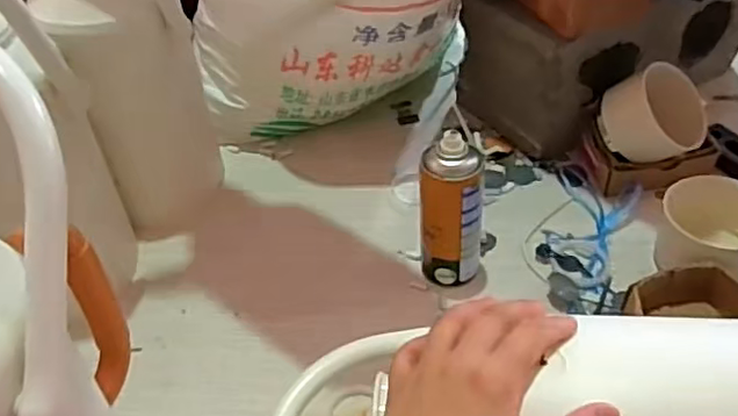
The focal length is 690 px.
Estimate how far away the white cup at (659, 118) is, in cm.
83.1
